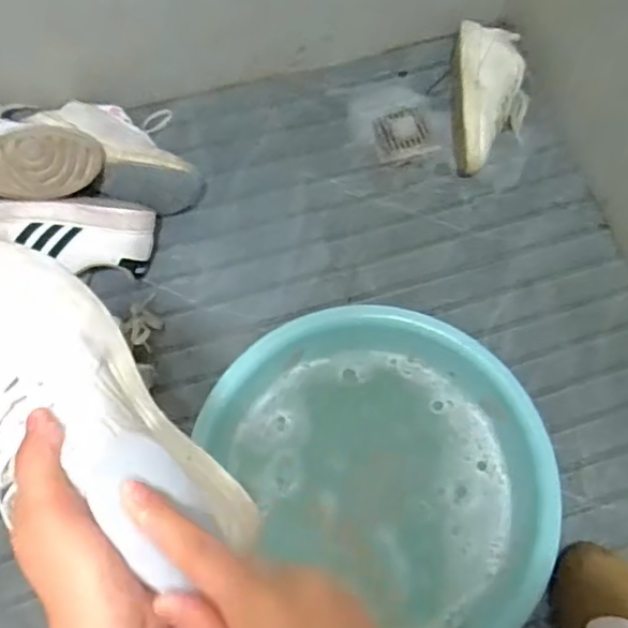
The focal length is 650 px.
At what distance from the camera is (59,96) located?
91.2cm

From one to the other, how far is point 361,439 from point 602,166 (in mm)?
512

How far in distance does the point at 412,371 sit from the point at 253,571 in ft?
1.619

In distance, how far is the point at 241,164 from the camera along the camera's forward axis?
0.946m

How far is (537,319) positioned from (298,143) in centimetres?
42.4

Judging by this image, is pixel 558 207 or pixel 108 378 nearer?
pixel 108 378

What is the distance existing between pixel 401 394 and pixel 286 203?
1.118 feet

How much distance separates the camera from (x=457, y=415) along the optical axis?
2.447 ft

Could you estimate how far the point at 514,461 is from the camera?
0.703m

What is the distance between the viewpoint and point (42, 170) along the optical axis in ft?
2.661

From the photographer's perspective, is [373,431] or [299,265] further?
[299,265]

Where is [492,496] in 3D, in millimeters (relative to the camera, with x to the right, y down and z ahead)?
(196, 201, 714)

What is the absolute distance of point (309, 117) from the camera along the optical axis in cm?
97.5

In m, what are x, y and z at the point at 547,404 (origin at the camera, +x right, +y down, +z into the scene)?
(0.291, 0.113, 0.812)

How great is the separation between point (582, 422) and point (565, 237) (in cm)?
26.2

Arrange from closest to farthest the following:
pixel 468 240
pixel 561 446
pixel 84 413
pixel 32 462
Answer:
pixel 32 462
pixel 84 413
pixel 561 446
pixel 468 240

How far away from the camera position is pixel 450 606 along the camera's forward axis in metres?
0.667

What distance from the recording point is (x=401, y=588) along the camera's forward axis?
680 mm

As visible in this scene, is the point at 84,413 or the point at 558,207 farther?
the point at 558,207

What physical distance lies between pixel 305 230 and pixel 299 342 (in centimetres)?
24.6

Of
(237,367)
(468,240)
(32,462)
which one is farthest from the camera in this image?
(468,240)

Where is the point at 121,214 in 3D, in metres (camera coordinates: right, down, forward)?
(-0.240, -0.123, 0.809)

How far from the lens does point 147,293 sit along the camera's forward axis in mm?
857
